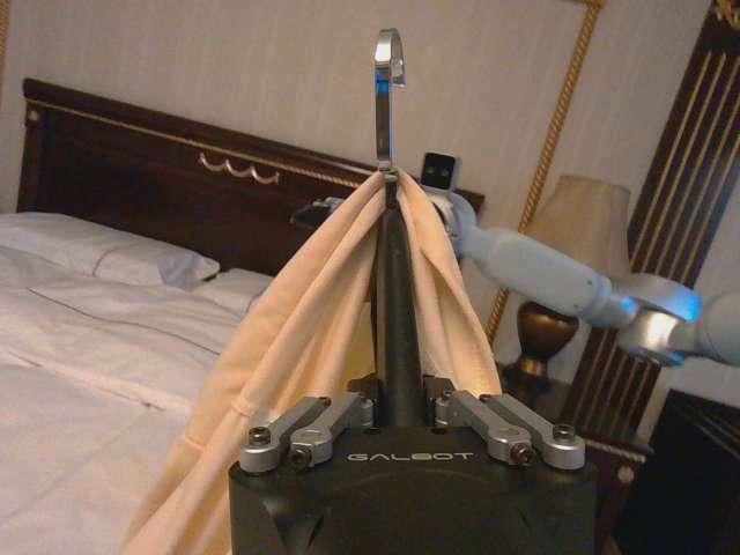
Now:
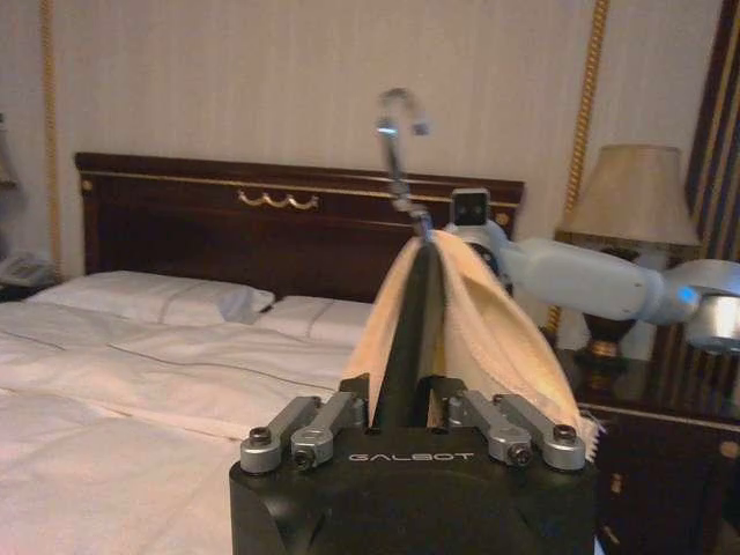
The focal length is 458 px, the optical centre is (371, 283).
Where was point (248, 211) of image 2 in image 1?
[206, 175]
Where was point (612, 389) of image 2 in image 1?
[532, 405]
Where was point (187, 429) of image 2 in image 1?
[100, 388]
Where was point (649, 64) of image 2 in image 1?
[617, 105]
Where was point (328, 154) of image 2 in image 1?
[298, 132]
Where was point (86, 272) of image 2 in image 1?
[18, 209]
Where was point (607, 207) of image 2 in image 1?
[556, 233]
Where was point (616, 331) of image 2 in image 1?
[549, 349]
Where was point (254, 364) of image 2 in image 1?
[185, 332]
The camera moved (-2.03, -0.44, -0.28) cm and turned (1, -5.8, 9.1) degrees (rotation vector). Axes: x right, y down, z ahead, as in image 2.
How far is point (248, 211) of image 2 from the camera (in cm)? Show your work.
Match in image 1: (206, 175)
Lens distortion: small
Corrected for the turn = (206, 175) rotated by (-1, 5.8, -9.1) degrees = (243, 210)
Parallax in x = 243 - 248 = -5 px, too small to triangulate
Depth ≈ 196.6 cm
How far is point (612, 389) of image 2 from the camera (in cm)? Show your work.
Match in image 1: (532, 405)
Lens distortion: small
Corrected for the turn = (532, 405) rotated by (-1, 5.8, -9.1) degrees = (606, 387)
Parallax in x = 606 - 612 = -6 px, too small to triangulate
Depth ≈ 138.6 cm
